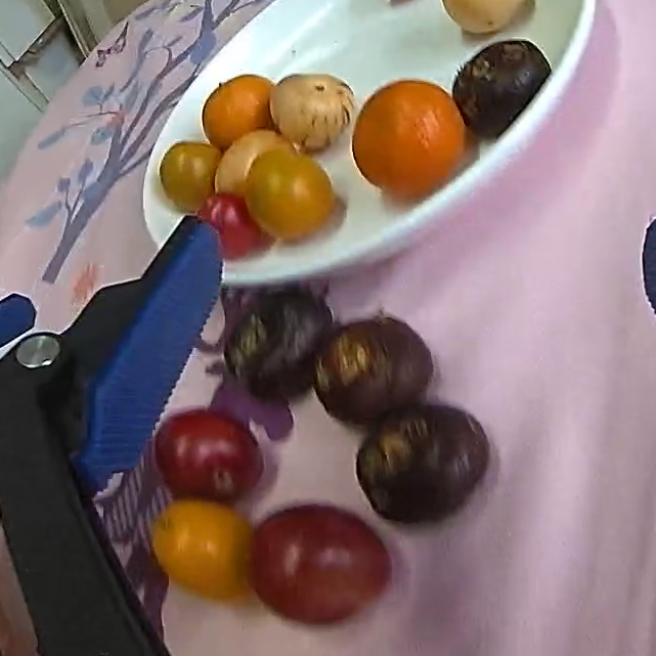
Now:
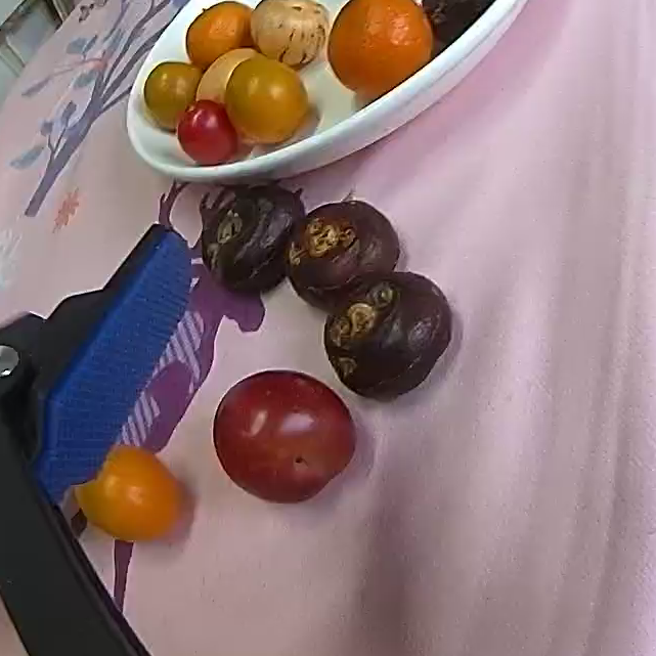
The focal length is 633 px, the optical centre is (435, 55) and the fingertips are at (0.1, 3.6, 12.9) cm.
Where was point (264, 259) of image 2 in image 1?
[291, 371]
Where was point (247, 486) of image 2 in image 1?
[282, 614]
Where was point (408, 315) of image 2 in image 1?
[444, 448]
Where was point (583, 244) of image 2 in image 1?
[626, 381]
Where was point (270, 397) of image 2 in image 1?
[303, 535]
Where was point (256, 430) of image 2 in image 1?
[289, 568]
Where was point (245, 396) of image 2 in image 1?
[277, 532]
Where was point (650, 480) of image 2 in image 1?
out of view
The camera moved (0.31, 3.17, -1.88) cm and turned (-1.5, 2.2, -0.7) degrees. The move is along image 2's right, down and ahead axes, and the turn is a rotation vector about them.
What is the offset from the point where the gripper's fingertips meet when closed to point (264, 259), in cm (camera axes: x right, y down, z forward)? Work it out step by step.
Match in image 1: (291, 371)
Lens distortion: too large to triangulate
Estimated depth ~ 22.1 cm
Right of the camera ~ -6.4 cm
Down from the camera ~ 7.6 cm
Offset = (right, down, depth) - fingertips = (-6.4, 7.6, 22.1) - (0.1, 3.6, 12.9) = (-6.5, 4.0, 9.2) cm
Would the fingertips close on that exact spot? no
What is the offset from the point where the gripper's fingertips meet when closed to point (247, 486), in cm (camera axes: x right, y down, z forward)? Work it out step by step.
Match in image 1: (282, 614)
Lens distortion: too large to triangulate
Estimated depth ~ 14.1 cm
Right of the camera ~ -5.3 cm
Down from the camera ~ 12.1 cm
Offset = (right, down, depth) - fingertips = (-5.3, 12.1, 14.1) - (0.1, 3.6, 12.9) = (-5.4, 8.5, 1.2) cm
Would the fingertips close on that exact spot? no
